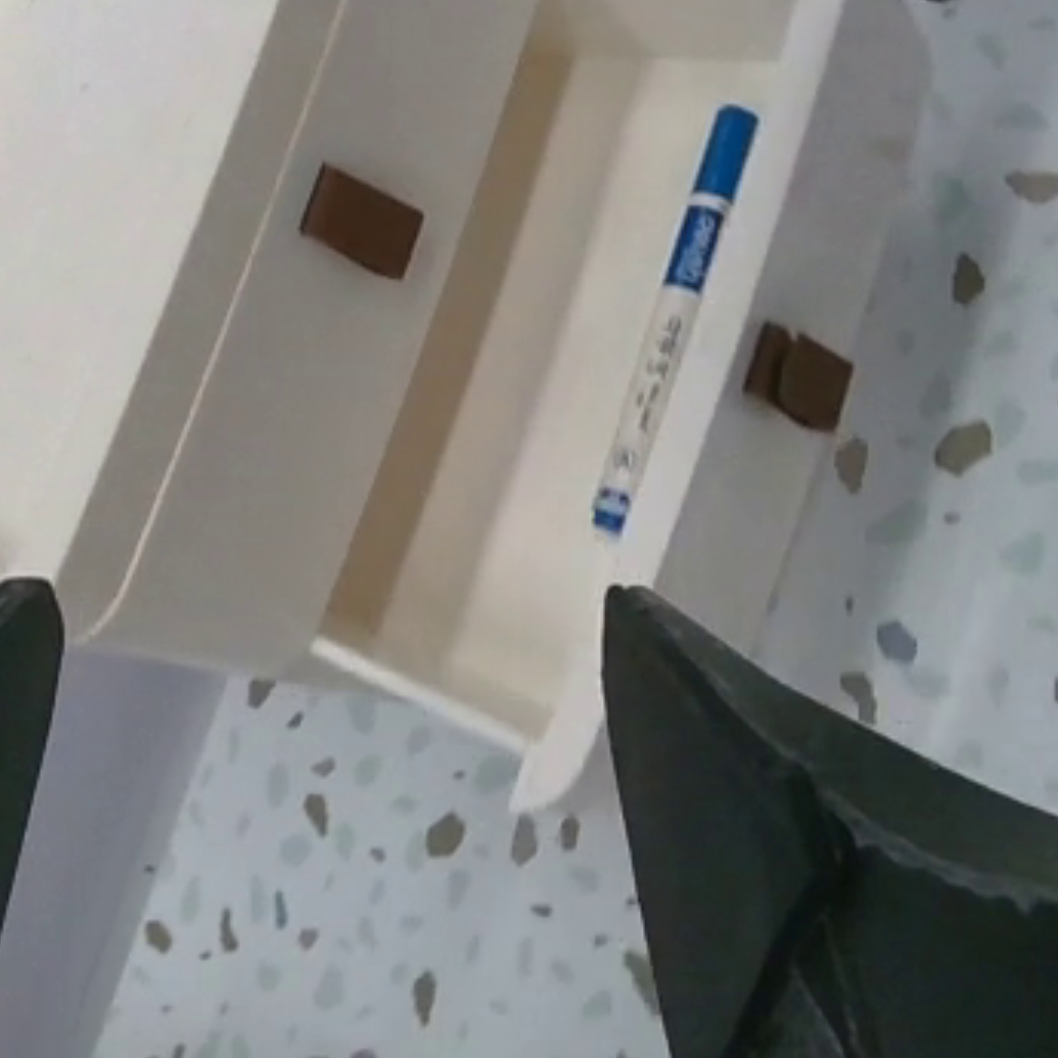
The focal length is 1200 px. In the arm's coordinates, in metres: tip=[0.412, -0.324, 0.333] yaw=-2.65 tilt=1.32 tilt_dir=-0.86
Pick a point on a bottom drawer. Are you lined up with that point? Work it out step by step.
Bottom drawer: at (479, 571)
Spot straight below the gripper: (1014, 788)
Gap right in the image ≈ -0.136 m
Gap up in the image ≈ 0.075 m
Image right, in the arm's axes = (cos(yaw), sin(yaw)) = (cos(-2.65), sin(-2.65)) = (-0.882, -0.472)
Image up, in the arm's axes = (-sin(yaw), cos(yaw)) = (0.472, -0.882)
Move = gap right · image right + gap up · image up = -0.136 · (-0.882, -0.472) + 0.075 · (0.472, -0.882) = (0.155, -0.002) m
New position = tip + move = (0.412, -0.324) + (0.155, -0.002) = (0.567, -0.326) m
Distance to move = √(0.155² + (-0.002)²) = 0.155 m
Lined up (within 0.02 m)? 0.155 ≥ 0.02, so no
